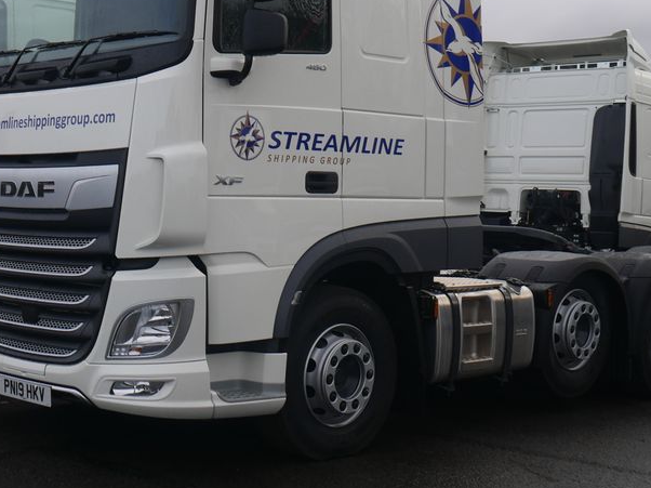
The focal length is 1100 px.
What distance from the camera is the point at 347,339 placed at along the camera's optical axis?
6231 mm

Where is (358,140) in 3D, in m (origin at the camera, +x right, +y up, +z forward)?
(0.18, 0.58, 6.21)

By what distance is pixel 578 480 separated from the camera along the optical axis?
20.8ft

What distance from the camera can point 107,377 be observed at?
5.39 meters

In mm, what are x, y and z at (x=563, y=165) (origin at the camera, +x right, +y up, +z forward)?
(2782, 938, 13292)

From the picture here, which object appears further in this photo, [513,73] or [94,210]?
[513,73]

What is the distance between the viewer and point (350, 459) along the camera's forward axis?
6403 mm

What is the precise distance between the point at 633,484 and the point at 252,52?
316 centimetres

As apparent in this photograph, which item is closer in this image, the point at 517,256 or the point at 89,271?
the point at 89,271

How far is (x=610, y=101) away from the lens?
13.1 meters

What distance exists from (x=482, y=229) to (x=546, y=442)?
1426mm

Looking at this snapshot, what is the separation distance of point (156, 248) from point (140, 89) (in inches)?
30.9

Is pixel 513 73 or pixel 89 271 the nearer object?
pixel 89 271

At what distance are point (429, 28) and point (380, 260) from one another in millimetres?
1461

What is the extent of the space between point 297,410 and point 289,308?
0.63 metres

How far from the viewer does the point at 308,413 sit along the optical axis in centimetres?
608

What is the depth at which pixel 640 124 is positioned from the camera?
13.0m

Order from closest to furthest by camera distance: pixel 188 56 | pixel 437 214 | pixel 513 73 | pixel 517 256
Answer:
pixel 188 56 < pixel 437 214 < pixel 517 256 < pixel 513 73

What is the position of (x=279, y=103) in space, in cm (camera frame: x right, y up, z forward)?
(-24, 73, 574)

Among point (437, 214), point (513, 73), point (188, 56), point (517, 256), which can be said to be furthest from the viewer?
point (513, 73)

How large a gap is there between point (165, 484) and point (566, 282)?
3495 millimetres

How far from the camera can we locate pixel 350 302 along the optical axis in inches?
247

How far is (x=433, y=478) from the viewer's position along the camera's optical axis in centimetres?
618
